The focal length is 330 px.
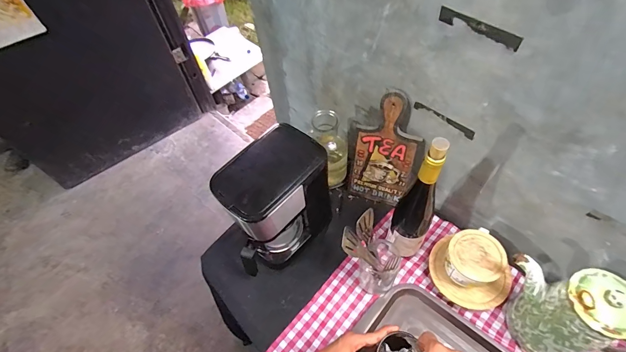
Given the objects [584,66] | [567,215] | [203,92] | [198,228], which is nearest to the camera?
[584,66]

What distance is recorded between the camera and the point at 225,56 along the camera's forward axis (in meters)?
2.31

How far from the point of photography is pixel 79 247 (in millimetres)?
1469

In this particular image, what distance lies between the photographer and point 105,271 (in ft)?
4.80

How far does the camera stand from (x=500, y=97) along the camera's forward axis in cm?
50.0

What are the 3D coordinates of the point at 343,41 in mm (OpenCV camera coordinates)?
(61, -273, 669)

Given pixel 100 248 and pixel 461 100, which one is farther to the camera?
pixel 100 248

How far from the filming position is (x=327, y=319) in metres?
0.67

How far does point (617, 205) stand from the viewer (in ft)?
1.56

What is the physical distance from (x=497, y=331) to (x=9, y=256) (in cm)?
180.6

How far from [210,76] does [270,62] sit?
1.53m

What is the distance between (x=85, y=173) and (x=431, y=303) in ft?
5.74

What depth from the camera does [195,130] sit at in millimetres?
1942

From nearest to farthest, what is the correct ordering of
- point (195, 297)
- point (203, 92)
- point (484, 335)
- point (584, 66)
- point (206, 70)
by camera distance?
point (584, 66) → point (484, 335) → point (195, 297) → point (203, 92) → point (206, 70)

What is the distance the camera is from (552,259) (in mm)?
630

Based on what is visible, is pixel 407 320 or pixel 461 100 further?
pixel 407 320

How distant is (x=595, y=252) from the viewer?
1.808ft

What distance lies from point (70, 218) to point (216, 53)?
1371 mm

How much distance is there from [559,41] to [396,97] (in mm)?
275

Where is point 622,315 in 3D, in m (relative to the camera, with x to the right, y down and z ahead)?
(0.427, 0.192, 0.453)

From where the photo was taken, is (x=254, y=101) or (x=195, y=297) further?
(x=254, y=101)

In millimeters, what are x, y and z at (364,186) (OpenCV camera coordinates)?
(127, 26, 804)

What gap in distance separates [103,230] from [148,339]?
22.64 inches
